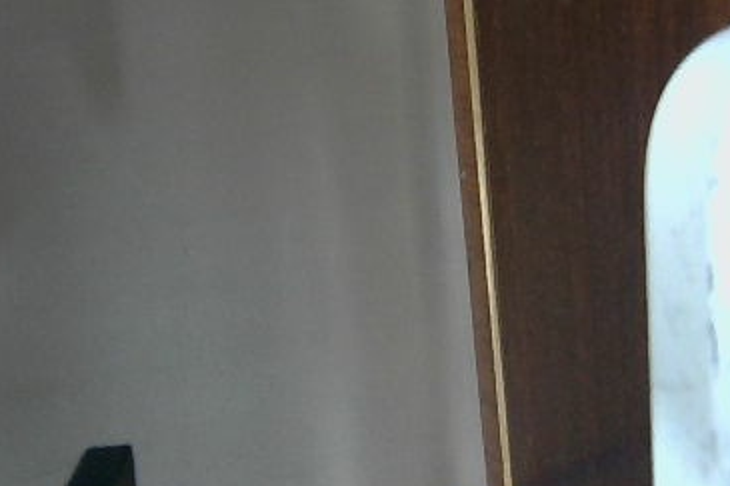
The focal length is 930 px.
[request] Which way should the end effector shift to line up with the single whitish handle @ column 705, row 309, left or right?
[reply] Right
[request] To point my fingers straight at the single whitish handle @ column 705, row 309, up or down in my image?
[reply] Up
